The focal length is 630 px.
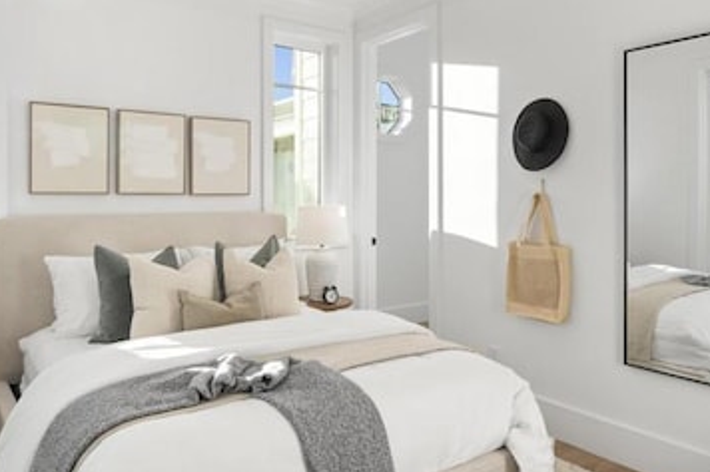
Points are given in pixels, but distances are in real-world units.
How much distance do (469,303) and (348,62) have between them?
201 cm

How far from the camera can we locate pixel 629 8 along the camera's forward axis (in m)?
2.89

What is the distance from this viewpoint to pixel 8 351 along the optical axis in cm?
323

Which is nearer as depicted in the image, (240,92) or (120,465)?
(120,465)

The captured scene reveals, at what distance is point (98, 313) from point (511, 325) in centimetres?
220

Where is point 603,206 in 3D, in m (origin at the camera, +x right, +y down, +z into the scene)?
(1.24, -0.15, 3.08)

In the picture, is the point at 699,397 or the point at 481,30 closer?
the point at 699,397

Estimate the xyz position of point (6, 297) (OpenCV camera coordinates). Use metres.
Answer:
(-1.77, 0.31, 3.25)

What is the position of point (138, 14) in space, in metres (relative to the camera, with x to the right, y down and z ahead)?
(-1.29, -1.33, 3.74)

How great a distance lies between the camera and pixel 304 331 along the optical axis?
2635 millimetres

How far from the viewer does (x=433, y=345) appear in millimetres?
2566

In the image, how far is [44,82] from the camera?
3470mm

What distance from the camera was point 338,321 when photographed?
283cm

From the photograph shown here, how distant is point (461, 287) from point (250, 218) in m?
1.43

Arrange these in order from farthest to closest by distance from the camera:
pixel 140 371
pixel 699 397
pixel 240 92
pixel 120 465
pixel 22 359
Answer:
pixel 240 92 > pixel 22 359 > pixel 699 397 > pixel 140 371 > pixel 120 465

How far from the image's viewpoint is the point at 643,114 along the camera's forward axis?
2.86 metres

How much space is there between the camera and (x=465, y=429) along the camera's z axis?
2.17 metres

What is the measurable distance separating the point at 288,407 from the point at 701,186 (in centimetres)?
198

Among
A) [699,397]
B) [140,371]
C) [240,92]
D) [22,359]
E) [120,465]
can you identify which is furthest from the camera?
[240,92]

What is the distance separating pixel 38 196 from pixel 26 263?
1.33ft

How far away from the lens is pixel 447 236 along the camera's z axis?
3985mm

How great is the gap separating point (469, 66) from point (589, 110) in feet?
2.90

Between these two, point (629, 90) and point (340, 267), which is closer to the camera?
point (629, 90)
